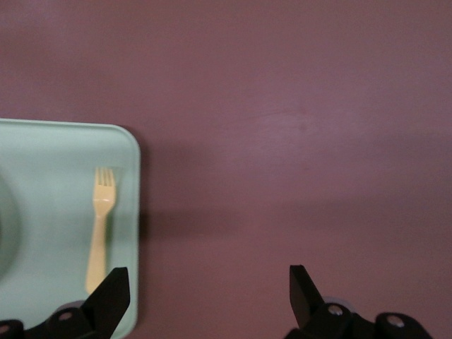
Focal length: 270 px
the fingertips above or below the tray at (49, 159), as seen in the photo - below
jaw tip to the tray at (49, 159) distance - 10 in
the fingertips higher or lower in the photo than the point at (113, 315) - higher
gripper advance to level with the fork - 6 in
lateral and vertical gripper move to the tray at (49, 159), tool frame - left 8 in, then up 2 in
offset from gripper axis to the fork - left 5 in, then up 0 in
